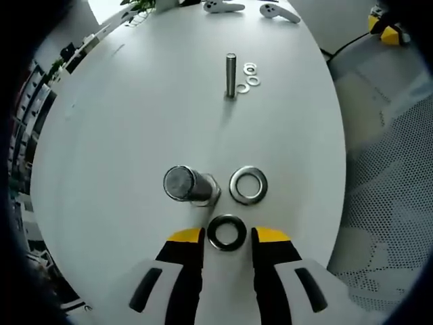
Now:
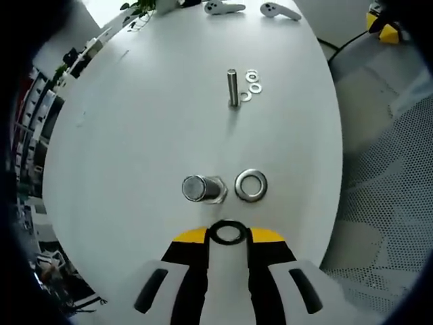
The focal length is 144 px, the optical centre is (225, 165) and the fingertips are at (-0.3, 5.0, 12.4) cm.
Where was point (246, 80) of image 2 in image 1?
[244, 72]
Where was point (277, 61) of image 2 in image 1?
[276, 58]
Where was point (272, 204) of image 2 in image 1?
[272, 207]
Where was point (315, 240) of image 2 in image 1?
[318, 243]
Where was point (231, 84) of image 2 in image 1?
[229, 69]
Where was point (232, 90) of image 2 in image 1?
[229, 77]
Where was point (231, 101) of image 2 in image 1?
[227, 91]
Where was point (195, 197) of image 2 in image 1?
[180, 194]
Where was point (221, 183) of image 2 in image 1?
[213, 181]
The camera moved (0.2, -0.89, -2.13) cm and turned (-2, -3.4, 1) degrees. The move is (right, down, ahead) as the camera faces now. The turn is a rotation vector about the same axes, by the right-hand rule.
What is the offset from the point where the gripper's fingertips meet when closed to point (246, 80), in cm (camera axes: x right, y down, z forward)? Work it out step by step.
Match in image 1: (244, 72)
Lens distortion: too large to triangulate
Depth ≈ 19.1 cm
Right of the camera ≈ 3.2 cm
Down from the camera ≈ -13.0 cm
Offset = (right, down, depth) - fingertips = (3.2, -13.0, 19.1) - (-0.3, 5.0, 12.4) = (3.5, -18.0, 6.7) cm
Would the fingertips close on that exact spot? no
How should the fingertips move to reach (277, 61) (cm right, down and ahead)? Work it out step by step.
Match in image 1: (276, 58)
Lens distortion: too large to triangulate
Depth ≈ 19.7 cm
Right of the camera ≈ 9.4 cm
Down from the camera ≈ -18.6 cm
Offset = (right, down, depth) - fingertips = (9.4, -18.6, 19.7) - (-0.3, 5.0, 12.4) = (9.7, -23.6, 7.3) cm
Would the fingertips close on that exact spot? no
